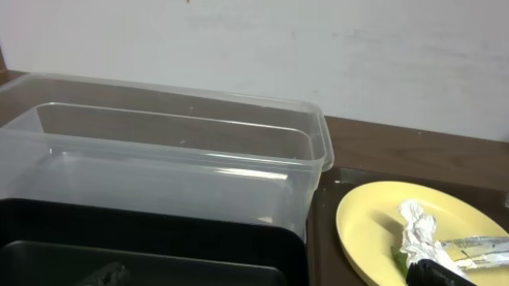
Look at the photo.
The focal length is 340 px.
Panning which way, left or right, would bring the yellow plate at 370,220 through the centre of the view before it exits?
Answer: Right.
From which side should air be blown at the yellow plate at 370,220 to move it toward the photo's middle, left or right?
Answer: Right.
